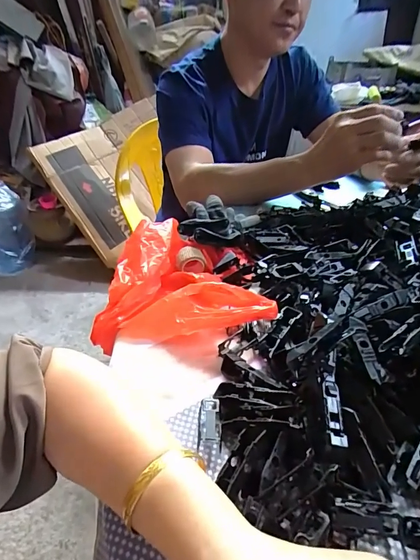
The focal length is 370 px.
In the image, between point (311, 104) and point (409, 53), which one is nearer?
point (311, 104)

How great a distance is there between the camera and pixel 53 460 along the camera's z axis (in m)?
0.249

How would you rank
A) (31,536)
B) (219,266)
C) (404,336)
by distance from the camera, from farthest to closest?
(31,536)
(219,266)
(404,336)

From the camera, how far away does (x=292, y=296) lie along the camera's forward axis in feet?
1.416

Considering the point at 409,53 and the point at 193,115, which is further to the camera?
the point at 409,53

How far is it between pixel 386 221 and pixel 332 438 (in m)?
0.341

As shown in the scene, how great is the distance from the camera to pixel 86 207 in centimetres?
209.6

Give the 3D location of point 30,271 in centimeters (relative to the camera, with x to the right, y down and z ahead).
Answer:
(-104.2, -4.8, 213.3)

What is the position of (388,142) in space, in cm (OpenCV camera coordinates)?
(25.9, -19.9, 57.1)

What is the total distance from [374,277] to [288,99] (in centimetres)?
72.0

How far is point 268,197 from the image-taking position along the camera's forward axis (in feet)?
2.214

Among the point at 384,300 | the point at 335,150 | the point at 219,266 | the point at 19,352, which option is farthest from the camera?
the point at 335,150

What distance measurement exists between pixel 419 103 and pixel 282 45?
5.070 feet

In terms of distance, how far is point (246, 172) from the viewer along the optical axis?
695mm

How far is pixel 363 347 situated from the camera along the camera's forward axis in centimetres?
31.1

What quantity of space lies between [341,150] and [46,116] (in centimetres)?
251.3

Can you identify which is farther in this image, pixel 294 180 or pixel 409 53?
pixel 409 53

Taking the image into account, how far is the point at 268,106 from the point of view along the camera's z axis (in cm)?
97.4

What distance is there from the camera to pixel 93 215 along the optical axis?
2076 mm

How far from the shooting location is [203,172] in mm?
728

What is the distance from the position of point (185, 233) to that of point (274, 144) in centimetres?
65.4

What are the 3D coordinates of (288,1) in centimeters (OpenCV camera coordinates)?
(15.2, -54.0, 76.8)

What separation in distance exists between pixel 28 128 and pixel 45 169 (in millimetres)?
644
